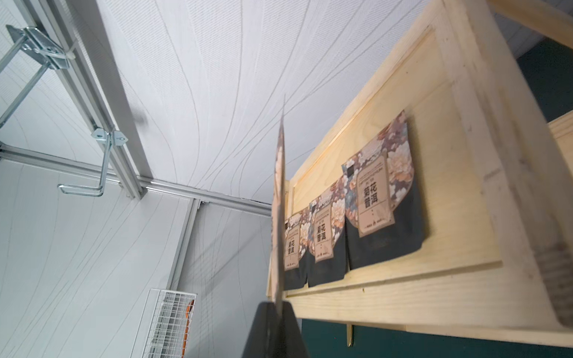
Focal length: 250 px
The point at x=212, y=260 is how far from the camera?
approximately 77.3 cm
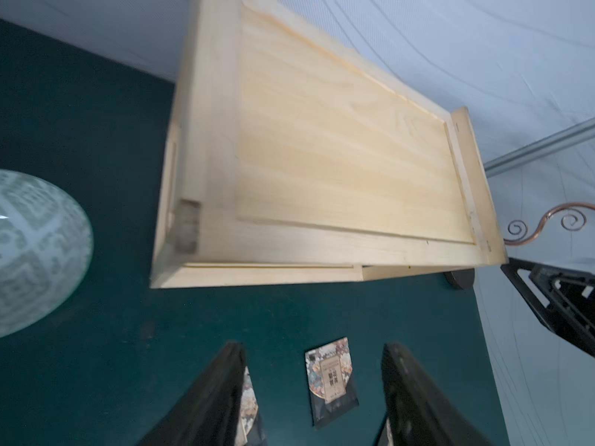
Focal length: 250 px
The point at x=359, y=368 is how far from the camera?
approximately 38.7 cm
